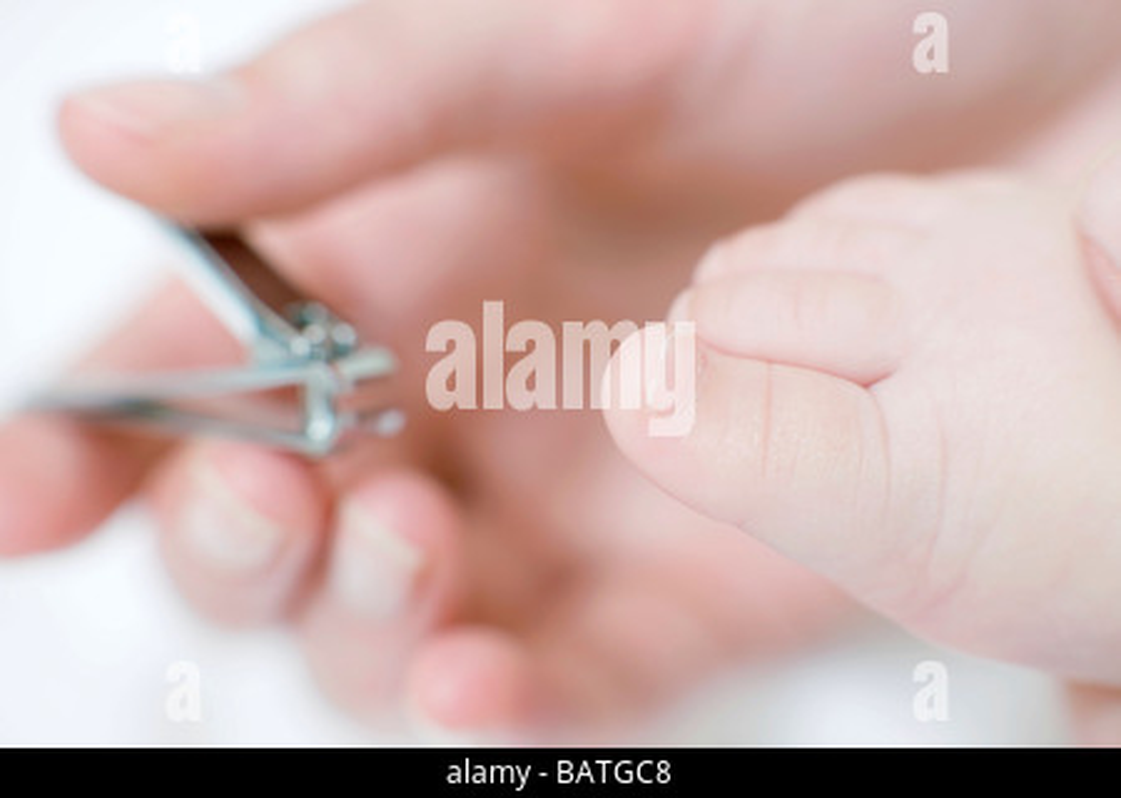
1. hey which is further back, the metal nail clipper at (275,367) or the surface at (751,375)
The metal nail clipper at (275,367)
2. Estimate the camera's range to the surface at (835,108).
34.0 cm
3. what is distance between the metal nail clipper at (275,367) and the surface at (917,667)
11.5 cm
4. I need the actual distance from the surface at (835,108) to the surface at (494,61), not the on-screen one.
6.1 cm
